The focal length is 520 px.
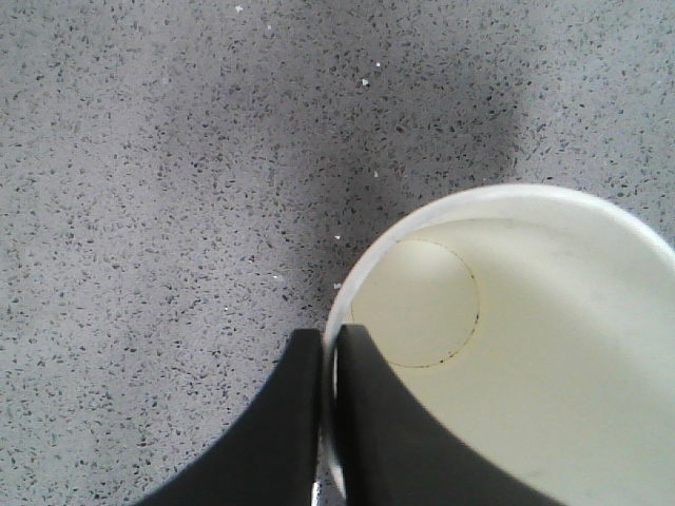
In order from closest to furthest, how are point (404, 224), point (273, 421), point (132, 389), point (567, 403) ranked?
point (273, 421), point (404, 224), point (567, 403), point (132, 389)

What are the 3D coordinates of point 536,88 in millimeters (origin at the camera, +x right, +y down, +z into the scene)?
(100, -68, 249)

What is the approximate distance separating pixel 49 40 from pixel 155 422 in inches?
7.45

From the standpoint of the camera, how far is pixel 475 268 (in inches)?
8.30

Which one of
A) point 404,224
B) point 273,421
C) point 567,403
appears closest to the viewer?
point 273,421

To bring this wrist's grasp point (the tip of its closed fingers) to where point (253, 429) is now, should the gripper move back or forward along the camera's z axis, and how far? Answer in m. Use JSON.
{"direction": "back", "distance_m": 0.044}

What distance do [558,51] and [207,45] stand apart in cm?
16.8

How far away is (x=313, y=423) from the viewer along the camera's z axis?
0.078m

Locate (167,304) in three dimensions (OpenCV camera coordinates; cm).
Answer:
(-7.4, 3.4, 24.3)

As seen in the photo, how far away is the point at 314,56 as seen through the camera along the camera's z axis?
251mm

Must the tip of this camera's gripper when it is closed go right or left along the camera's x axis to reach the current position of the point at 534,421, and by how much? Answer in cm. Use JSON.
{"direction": "right", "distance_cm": 6.3}

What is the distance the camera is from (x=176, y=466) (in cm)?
23.7

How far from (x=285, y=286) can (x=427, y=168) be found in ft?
0.286

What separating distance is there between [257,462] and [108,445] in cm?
20.4

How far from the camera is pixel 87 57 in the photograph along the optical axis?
254 mm

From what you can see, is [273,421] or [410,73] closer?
[273,421]

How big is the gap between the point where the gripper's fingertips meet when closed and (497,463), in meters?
0.072

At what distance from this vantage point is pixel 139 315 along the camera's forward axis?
243mm

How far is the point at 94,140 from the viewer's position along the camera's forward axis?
25.0 centimetres

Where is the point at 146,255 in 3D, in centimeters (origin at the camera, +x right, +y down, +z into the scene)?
(-8.4, 1.1, 24.5)

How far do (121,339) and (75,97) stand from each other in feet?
0.387

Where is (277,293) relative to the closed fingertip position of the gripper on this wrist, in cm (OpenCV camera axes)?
(-2.2, -0.1, 12.2)

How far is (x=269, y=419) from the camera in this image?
79mm

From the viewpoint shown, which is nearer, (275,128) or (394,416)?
(394,416)

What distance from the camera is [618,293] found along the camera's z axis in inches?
5.45

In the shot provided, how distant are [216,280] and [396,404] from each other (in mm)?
172
